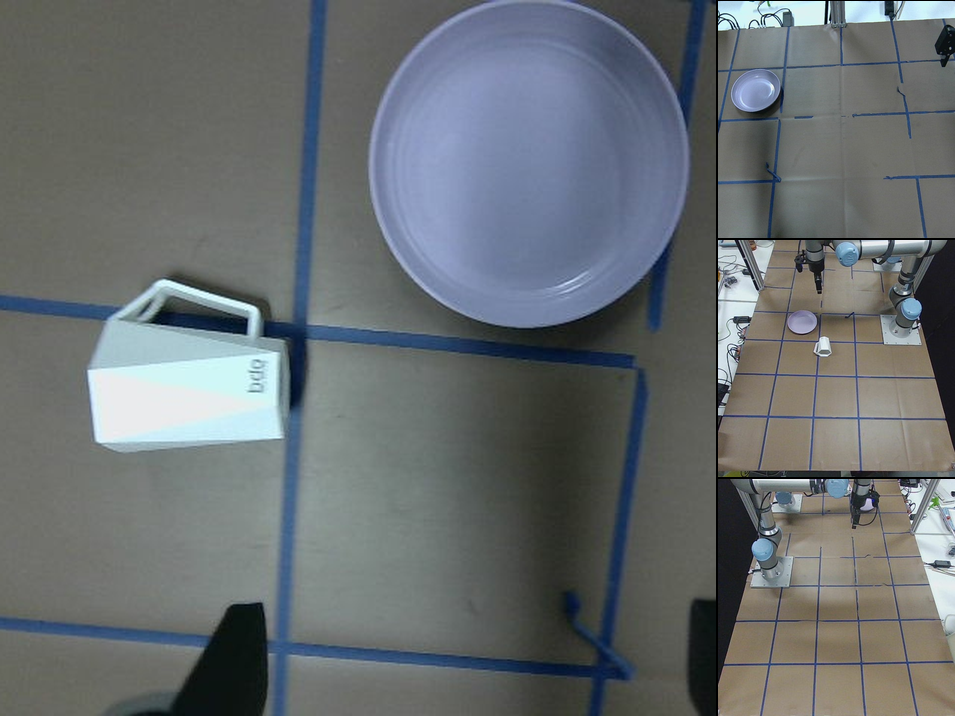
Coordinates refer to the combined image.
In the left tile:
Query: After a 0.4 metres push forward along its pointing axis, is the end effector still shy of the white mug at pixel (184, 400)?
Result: No.
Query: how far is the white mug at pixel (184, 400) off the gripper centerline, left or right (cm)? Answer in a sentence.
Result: The TCP must translate sideways to align with the white mug at pixel (184, 400), by 15.7 centimetres left.
